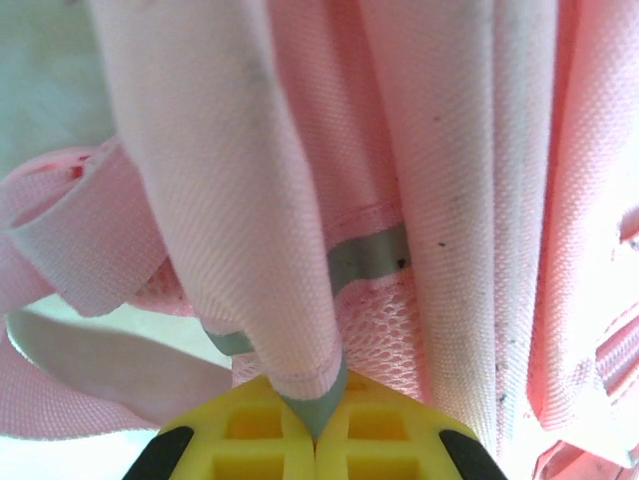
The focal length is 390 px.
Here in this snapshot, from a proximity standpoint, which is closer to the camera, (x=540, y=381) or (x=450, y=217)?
(x=450, y=217)

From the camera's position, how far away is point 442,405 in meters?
0.087

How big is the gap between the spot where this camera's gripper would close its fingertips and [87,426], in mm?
75

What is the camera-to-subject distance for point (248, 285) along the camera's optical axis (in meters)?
0.064

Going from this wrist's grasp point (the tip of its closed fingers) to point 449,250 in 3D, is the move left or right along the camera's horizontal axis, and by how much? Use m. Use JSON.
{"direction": "right", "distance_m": 0.024}

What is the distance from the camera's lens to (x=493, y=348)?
0.080 meters

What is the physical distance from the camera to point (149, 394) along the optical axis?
12.5cm

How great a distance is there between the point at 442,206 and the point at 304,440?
0.148ft

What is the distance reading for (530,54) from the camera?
62mm

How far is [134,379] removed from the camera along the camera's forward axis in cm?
12.3

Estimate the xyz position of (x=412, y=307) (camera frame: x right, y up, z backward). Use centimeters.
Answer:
(2.1, -1.4, -8.3)

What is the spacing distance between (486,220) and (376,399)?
0.038 meters

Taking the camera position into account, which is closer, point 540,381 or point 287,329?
point 287,329

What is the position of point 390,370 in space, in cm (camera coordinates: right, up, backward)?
(1.8, -2.9, -8.9)

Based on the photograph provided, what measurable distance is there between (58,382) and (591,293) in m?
0.143

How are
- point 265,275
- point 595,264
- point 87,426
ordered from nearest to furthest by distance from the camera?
point 265,275 → point 595,264 → point 87,426

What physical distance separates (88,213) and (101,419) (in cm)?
6.9

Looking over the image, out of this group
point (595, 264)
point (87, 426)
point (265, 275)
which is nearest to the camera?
point (265, 275)

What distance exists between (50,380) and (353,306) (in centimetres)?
9.2

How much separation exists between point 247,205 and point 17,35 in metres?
0.073

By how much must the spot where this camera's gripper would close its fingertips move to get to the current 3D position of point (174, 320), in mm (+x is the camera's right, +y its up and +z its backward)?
(-44, 10, -29)

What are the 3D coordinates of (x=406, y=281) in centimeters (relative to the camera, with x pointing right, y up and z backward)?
(1.9, -0.8, -8.1)

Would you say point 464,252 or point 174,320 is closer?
point 464,252

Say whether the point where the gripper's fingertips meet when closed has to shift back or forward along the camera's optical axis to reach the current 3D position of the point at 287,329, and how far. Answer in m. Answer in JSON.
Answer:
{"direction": "back", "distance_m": 0.027}

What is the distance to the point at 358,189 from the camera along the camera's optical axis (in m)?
0.076

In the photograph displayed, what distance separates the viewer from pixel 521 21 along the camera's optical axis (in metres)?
0.059

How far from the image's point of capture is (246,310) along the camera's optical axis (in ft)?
0.216
